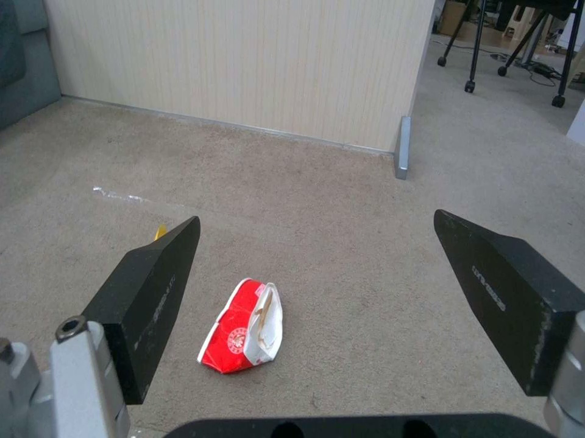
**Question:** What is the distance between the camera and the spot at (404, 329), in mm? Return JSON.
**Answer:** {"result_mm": 560}

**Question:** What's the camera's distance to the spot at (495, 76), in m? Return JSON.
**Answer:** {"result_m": 2.140}

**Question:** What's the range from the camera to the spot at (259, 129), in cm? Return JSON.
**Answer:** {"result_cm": 107.4}

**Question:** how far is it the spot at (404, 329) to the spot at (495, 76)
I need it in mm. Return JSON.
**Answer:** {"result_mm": 2224}

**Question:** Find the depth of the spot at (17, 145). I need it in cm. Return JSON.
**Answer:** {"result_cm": 83.3}

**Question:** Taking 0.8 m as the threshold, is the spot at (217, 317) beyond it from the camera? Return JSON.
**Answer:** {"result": false}

